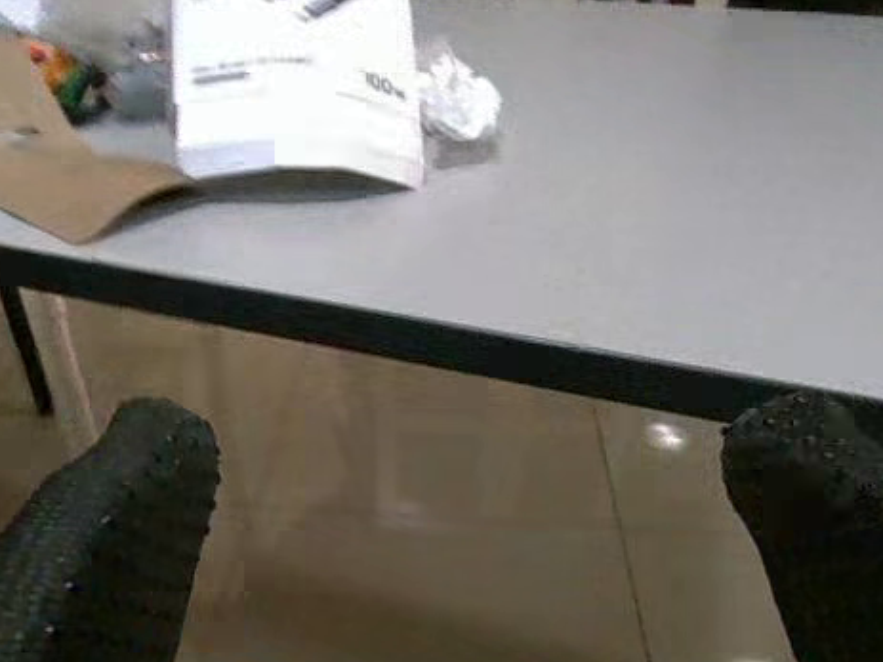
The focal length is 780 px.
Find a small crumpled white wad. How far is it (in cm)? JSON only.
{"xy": [462, 96], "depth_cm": 32.9}
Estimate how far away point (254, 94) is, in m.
0.30
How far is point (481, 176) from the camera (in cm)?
32.0
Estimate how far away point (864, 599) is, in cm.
7.4
